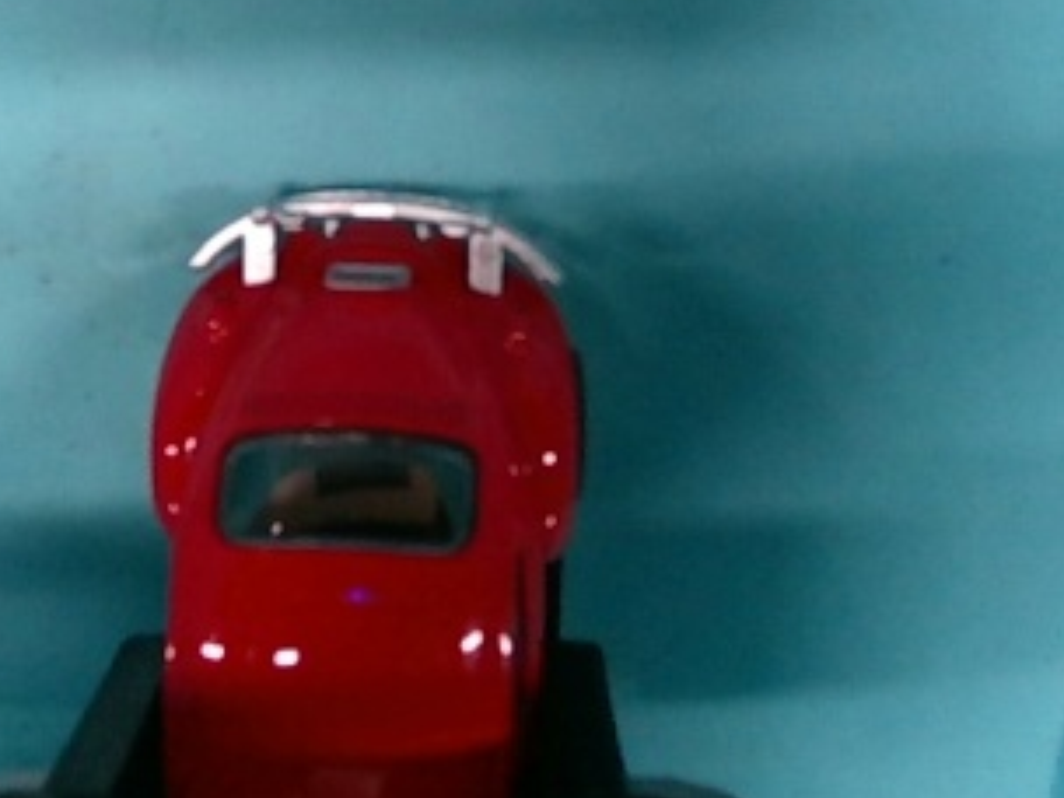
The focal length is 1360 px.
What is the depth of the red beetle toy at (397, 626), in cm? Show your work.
Actual span ≈ 3.7 cm
Endpoints: (169, 626), (551, 626)
Span in pixels = 551 - 169 = 382 px
Distance from the camera = focal length * actual span / span in pixels = 1360 * 3.7 / 382 = 13.2 cm
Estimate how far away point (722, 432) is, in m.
0.168
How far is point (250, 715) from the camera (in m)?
0.124
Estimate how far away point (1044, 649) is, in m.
0.183
